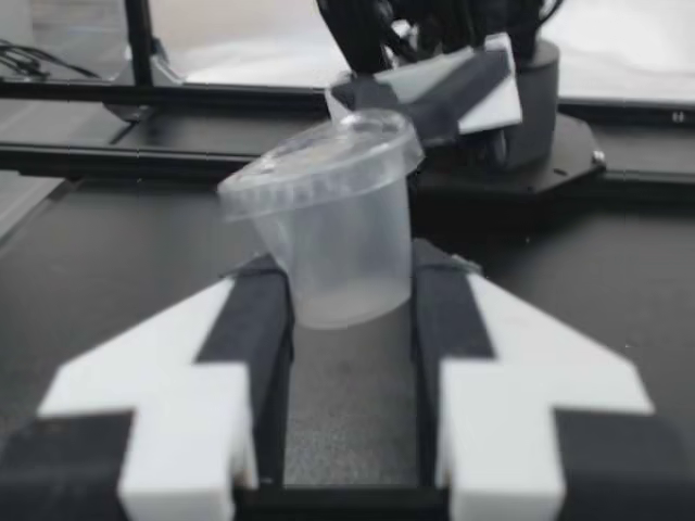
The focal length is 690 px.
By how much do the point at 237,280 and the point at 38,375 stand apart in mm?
279

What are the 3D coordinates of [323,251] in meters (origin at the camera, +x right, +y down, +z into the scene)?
(-0.003, -0.003, 0.108)

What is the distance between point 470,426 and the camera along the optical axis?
0.06 meters

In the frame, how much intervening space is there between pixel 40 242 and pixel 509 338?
431 millimetres

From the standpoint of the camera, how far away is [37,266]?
0.42 m

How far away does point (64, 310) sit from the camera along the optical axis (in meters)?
0.38

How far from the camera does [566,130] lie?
1.741 ft

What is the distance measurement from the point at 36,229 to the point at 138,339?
1.401 ft

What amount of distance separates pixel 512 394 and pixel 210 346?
33 mm

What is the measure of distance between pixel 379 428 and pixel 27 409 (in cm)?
16.1

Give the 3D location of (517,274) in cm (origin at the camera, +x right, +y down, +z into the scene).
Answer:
(10.4, 0.2, 41.4)

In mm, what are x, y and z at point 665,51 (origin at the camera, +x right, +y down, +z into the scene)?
(374, -256, 804)

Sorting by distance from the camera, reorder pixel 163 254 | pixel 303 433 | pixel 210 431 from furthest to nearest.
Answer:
pixel 163 254 → pixel 303 433 → pixel 210 431

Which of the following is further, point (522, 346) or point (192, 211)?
point (192, 211)

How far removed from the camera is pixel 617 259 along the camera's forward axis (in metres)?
0.43

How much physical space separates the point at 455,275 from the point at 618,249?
1.245 feet

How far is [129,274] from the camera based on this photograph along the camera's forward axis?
41.8cm

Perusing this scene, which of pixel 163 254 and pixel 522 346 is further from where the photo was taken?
pixel 163 254

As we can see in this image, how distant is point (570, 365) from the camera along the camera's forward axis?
2.82 inches

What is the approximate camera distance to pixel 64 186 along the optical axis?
1.715 feet

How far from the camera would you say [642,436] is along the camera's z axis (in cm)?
6.0

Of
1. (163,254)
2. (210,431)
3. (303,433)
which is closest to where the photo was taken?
(210,431)
